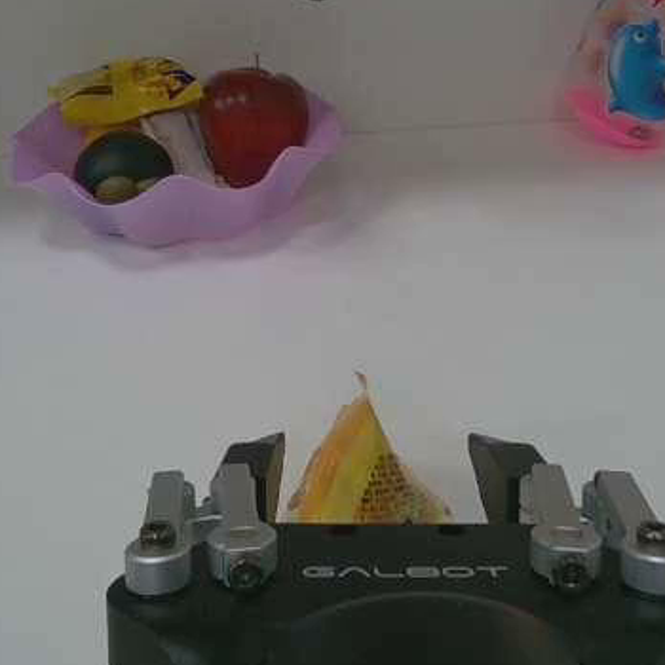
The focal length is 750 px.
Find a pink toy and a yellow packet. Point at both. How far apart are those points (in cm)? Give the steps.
Pink toy: at (185, 208), depth ≈ 43.2 cm
Yellow packet: at (120, 92), depth ≈ 48.9 cm
Difference across the image ≈ 9.9 cm
Depth difference = 48.9 − 43.2 = 5.7 cm
Total distance = √(difference across the image² + depth difference²) = √(9.9² + 5.7²) = 11.4 cm
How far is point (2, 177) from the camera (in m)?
0.568
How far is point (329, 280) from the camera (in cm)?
43.3
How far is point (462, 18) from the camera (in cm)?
59.0
